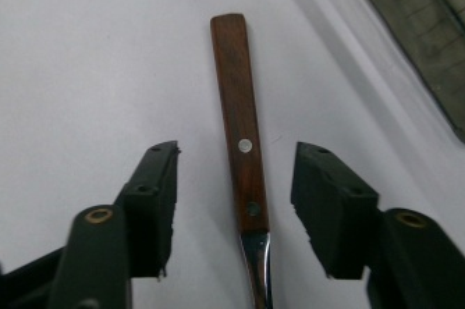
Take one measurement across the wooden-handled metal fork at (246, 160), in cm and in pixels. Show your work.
True span ≈ 1.3 cm
Endpoints: (230, 163), (260, 159)
Apparent span = sqrt((260 - 230)^2 + (163 - 159)^2) = 30 px
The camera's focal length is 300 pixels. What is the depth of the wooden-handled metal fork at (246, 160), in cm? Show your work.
Depth = focal length * true span / apparent span = 300 * 1.3 / 30 = 13.0 cm
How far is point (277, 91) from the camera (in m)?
0.141
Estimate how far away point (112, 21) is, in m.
0.145
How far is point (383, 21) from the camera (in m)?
0.146
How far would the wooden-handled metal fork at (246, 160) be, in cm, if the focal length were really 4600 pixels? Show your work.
Depth = focal length * true span / apparent span = 4600 * 1.3 / 30 = 199.3 cm
